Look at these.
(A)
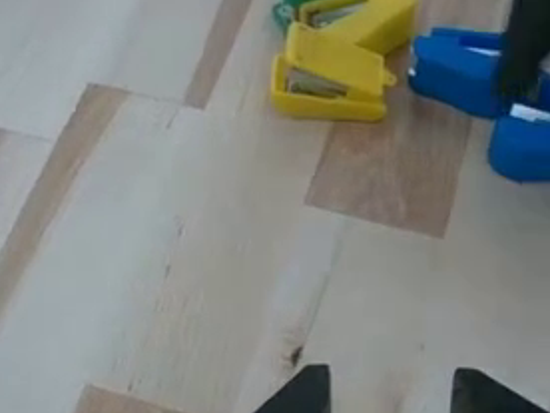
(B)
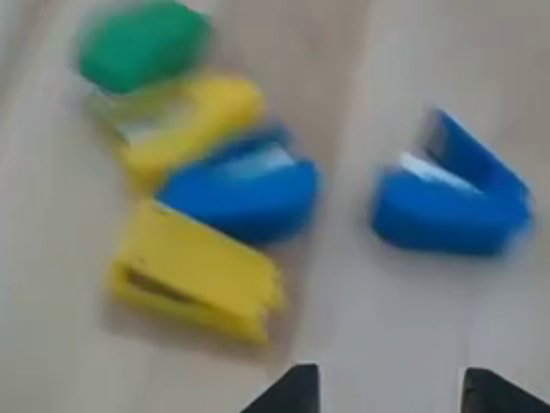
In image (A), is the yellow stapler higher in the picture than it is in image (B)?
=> yes
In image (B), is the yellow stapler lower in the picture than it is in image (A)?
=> yes
